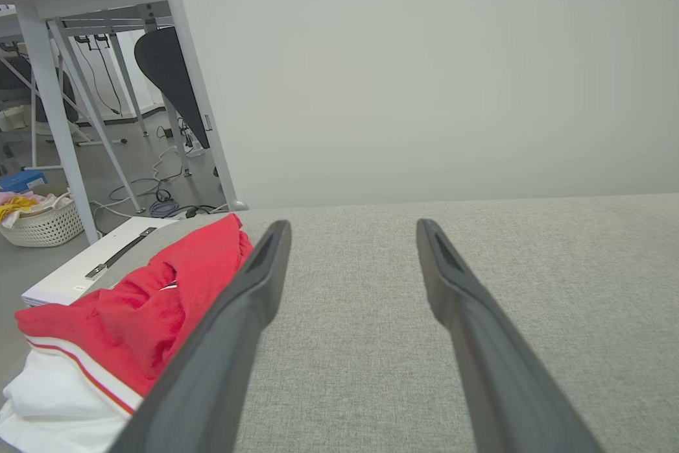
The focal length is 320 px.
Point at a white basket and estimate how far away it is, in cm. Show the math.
Pixel: (45, 230)
Opposite edges: (35, 214), (47, 247)
Span in the image = sqrt((47 - 35)^2 + (247 - 214)^2) = 35 px
Actual span ≈ 12.8 cm
Depth = focal length * actual span / span in the image = 320 * 12.8 / 35 = 117.0 cm
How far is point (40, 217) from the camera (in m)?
1.07
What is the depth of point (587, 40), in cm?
53.6
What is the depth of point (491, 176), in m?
0.69
